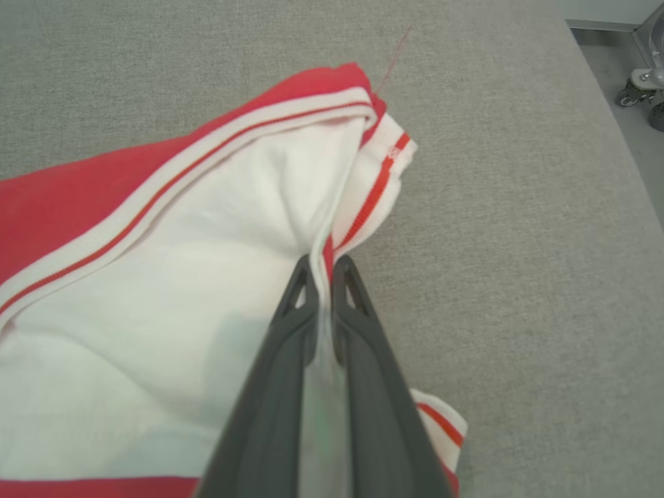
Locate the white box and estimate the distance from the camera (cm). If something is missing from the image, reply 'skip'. skip
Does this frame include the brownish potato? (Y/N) N
